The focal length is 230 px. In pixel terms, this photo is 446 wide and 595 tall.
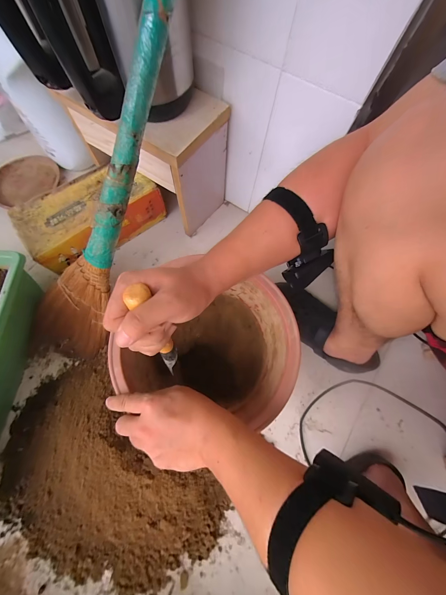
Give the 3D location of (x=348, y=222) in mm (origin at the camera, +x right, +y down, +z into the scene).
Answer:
(117, -72, 221)

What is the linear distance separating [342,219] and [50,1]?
14.68 inches

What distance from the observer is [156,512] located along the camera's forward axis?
0.391 m

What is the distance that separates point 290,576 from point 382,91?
60.4 cm

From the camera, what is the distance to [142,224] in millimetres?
571

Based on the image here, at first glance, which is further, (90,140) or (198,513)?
(90,140)

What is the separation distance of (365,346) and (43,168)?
897mm

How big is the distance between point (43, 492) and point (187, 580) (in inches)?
10.92

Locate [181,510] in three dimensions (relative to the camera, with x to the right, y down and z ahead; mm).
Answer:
(-69, 343, 402)

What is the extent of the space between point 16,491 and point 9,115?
89.7 cm

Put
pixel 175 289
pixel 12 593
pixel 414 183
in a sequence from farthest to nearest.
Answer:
1. pixel 12 593
2. pixel 175 289
3. pixel 414 183

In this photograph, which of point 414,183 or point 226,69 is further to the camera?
point 226,69

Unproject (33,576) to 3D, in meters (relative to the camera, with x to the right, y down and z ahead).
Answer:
(-0.310, 0.451, 0.402)

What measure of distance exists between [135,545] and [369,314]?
19.85 inches

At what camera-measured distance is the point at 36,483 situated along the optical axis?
0.402m

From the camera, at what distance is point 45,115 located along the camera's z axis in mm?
498

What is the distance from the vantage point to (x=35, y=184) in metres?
0.625

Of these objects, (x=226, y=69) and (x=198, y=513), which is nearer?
(x=226, y=69)

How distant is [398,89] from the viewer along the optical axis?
373 millimetres

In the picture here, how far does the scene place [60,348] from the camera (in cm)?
48.0

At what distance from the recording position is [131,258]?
23.00 inches

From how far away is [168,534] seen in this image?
39.9cm

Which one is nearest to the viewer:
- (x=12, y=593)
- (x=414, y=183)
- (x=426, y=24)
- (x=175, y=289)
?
(x=414, y=183)
